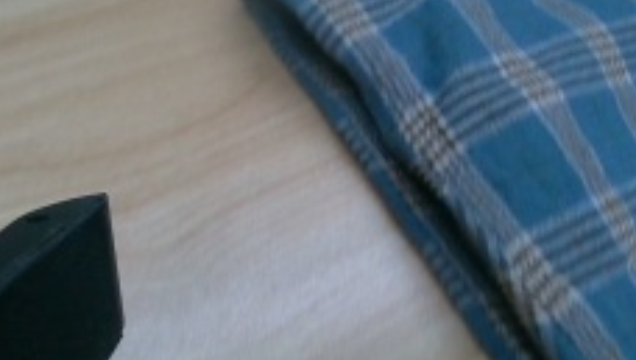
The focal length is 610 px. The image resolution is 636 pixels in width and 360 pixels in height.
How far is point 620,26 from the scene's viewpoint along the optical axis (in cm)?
19.7

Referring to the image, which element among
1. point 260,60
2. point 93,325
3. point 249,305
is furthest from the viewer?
point 260,60

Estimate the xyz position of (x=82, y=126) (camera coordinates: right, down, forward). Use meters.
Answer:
(-0.066, -0.015, 0.172)

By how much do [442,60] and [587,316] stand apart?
0.261ft

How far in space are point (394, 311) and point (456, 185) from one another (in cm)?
3.6

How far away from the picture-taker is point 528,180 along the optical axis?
0.158 m

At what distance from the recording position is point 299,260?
0.500 ft

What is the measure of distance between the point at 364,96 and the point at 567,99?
59 mm

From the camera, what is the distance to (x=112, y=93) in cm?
18.0

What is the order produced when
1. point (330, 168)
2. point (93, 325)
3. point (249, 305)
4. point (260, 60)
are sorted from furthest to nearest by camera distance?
1. point (260, 60)
2. point (330, 168)
3. point (249, 305)
4. point (93, 325)

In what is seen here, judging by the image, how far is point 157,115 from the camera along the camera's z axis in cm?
17.6

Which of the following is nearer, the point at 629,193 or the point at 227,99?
the point at 629,193

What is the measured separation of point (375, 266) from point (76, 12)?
0.128 metres

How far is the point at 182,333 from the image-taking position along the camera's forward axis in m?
0.140

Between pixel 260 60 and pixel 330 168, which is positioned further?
pixel 260 60

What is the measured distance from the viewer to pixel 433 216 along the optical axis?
6.20 inches

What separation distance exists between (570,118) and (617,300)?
5.4 cm

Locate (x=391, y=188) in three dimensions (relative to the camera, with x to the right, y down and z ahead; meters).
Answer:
(0.020, 0.002, 0.163)

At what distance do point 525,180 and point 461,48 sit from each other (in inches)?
1.74

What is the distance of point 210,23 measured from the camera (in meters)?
0.200

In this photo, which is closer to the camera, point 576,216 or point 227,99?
point 576,216

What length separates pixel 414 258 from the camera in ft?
0.507

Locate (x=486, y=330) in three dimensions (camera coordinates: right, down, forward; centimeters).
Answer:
(4.0, 3.6, 14.2)
